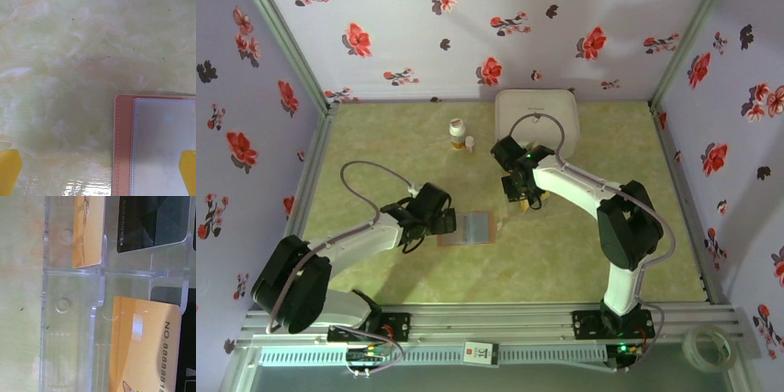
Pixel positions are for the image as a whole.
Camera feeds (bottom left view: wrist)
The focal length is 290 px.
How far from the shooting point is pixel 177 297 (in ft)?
0.323

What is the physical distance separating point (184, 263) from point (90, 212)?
0.152 feet

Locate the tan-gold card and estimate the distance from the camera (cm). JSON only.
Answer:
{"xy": [139, 384], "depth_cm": 11.0}

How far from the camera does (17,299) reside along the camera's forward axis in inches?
6.41

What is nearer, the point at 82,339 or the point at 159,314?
the point at 159,314

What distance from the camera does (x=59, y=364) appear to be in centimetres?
16.4

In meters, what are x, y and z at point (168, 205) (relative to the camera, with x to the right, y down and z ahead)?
(0.023, -0.029, 0.098)

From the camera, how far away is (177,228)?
0.092 m

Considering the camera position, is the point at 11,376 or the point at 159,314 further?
the point at 11,376

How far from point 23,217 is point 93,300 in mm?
57

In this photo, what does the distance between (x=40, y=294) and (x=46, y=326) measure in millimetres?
18

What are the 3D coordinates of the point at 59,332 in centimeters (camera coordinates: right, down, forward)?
(-2.1, 2.1, 16.3)

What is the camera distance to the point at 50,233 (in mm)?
161

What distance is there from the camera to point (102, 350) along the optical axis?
0.538ft

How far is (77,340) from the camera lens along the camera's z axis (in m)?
0.163

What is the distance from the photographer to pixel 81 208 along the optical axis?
143 mm

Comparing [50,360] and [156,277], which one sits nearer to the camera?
[156,277]

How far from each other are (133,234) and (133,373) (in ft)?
0.186
